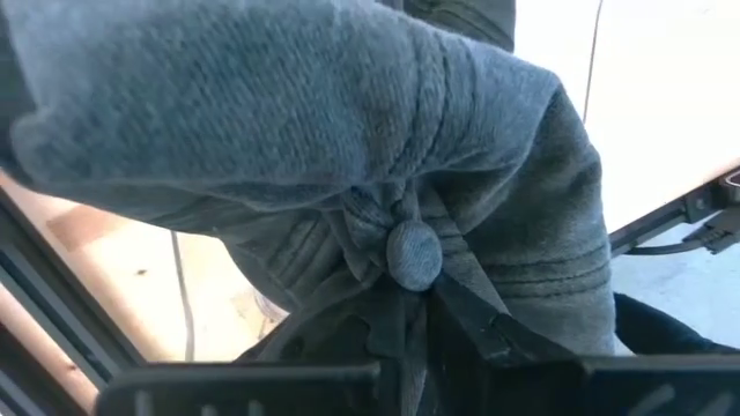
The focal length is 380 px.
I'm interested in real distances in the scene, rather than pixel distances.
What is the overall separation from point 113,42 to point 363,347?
0.07 meters

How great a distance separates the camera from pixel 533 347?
61mm

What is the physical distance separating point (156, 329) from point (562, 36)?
332 mm

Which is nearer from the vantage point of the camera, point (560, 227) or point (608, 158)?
point (560, 227)

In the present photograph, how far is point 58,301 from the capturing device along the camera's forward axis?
0.24m

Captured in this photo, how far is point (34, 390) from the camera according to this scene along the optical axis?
0.831ft

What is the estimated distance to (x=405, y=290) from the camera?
88 millimetres

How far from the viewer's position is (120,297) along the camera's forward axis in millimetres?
250

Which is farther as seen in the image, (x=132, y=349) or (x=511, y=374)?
(x=132, y=349)

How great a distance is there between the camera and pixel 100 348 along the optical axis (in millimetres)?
247

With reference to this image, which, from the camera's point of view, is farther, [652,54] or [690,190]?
[690,190]

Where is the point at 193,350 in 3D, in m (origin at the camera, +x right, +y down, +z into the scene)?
(-0.128, 0.099, 0.265)

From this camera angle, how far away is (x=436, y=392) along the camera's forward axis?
0.09 meters

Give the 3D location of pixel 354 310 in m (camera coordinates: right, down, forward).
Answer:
(-0.004, 0.021, 0.078)

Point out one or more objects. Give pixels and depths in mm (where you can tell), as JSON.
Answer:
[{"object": "dark grey hat", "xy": [346, 138]}, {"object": "top button", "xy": [413, 251], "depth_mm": 92}]

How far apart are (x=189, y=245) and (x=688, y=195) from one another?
0.35 metres

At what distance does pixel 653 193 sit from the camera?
10.46 inches

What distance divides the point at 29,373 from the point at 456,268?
311mm
